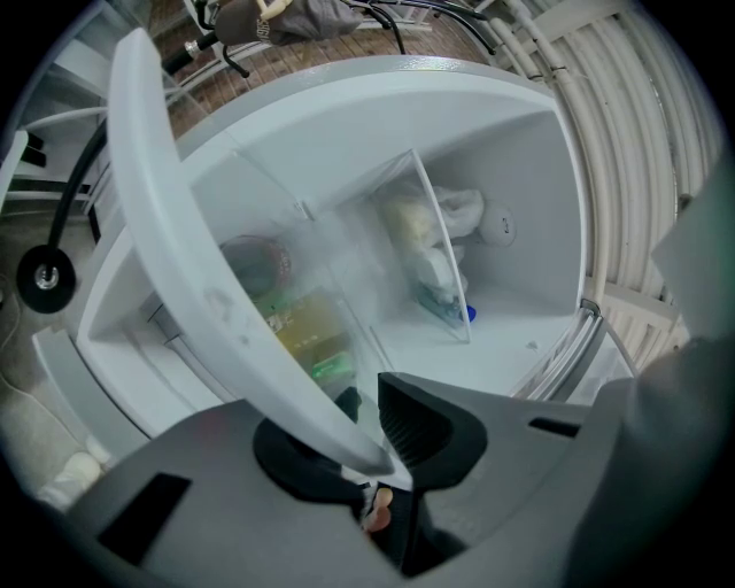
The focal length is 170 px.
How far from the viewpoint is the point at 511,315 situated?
363mm

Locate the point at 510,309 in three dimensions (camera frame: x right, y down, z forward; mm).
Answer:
(378, 49, 379)

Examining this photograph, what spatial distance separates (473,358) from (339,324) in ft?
0.99

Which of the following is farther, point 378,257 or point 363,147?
point 378,257

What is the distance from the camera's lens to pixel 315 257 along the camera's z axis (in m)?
0.51

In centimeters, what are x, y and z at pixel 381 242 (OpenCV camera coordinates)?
(4.9, -15.9, 55.8)

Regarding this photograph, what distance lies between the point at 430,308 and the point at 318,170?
0.48 m

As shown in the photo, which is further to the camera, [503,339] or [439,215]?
[503,339]

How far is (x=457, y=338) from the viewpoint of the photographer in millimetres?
402

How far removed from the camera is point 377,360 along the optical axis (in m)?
0.47

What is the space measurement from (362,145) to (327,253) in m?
0.39

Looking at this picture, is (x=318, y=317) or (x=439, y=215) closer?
(x=439, y=215)

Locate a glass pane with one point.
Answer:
[338, 287]

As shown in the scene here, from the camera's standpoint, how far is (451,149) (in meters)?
0.29

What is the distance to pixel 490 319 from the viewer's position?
390 mm

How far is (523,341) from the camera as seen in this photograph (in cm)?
29.5

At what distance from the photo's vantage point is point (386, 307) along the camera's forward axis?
0.62 m

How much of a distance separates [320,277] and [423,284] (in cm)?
31.9
